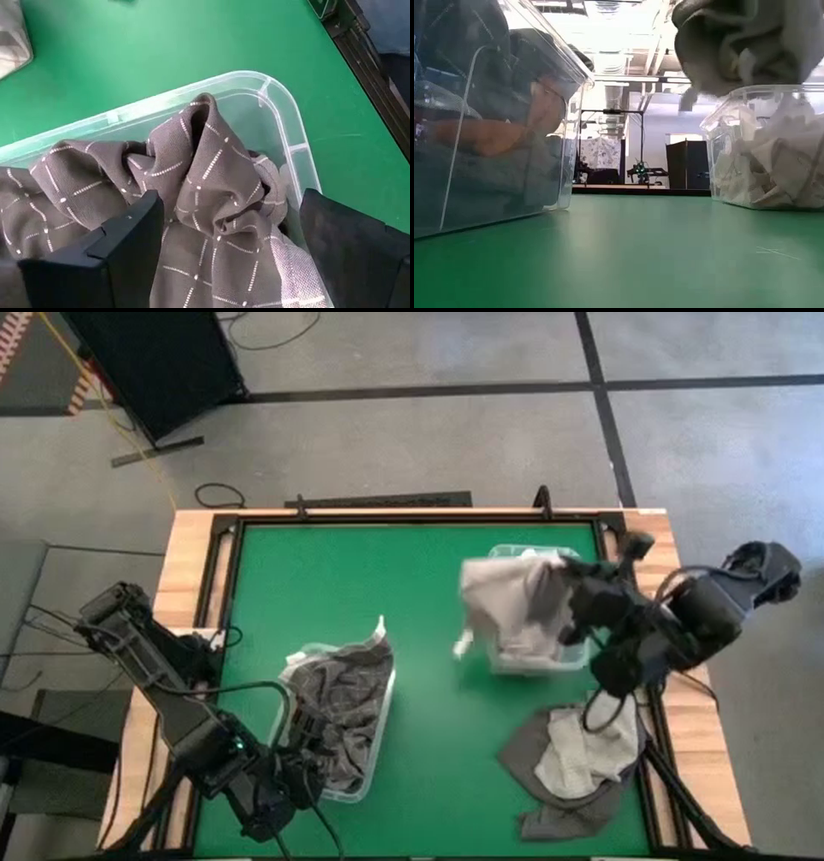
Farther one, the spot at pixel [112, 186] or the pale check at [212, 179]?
the spot at pixel [112, 186]
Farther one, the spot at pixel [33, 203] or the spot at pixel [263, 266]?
the spot at pixel [33, 203]
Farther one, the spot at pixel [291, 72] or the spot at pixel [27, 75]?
the spot at pixel [27, 75]
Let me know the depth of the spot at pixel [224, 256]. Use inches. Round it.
7 inches
